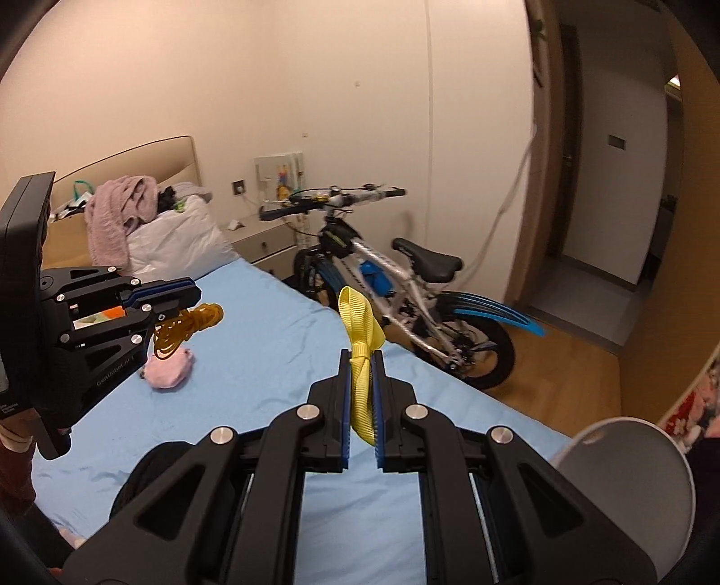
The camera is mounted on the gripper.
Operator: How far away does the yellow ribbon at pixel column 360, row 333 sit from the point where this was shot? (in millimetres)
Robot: About 113 mm.
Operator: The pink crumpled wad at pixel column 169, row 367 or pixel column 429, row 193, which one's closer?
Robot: The pink crumpled wad at pixel column 169, row 367.
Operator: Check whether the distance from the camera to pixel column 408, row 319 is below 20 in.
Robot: No.
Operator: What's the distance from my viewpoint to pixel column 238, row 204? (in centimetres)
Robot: About 167.2 cm.
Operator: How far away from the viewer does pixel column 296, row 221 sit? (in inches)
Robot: About 64.7 in.
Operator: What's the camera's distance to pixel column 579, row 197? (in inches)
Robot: About 71.9 in.
